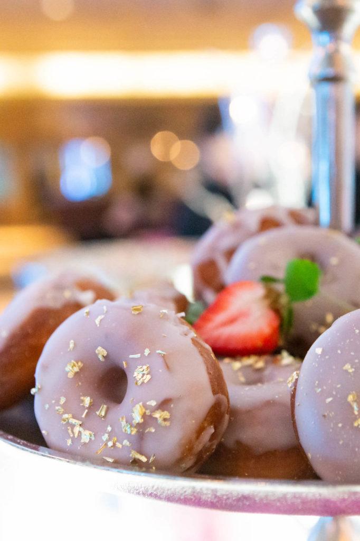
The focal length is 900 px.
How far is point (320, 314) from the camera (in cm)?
34.1
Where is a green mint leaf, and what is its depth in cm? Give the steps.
Location: (301, 279)
Edge pixels: (296, 301), (306, 259)
Size in the image = sqrt((306 - 296)^2 + (301 - 259)^2) = 43 px
Actual size ≈ 1.7 cm
Depth = focal length * actual size / size in the image = 900 * 1.7 / 43 = 35.6 cm
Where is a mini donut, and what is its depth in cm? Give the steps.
Location: (130, 388)
Edge pixels: (39, 359), (227, 419)
Size in the image = sqrt((227 - 39)^2 + (419 - 359)^2) = 197 px
Actual size ≈ 6.4 cm
Depth = focal length * actual size / size in the image = 900 * 6.4 / 197 = 29.2 cm
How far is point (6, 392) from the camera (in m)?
0.329
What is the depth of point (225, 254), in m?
0.401
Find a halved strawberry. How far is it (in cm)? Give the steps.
Location: (240, 321)
Edge pixels: (195, 328), (278, 317)
Size in the image = sqrt((278 - 195)^2 + (328 - 317)^2) = 84 px
Actual size ≈ 3.2 cm
Depth = focal length * actual size / size in the image = 900 * 3.2 / 84 = 34.3 cm
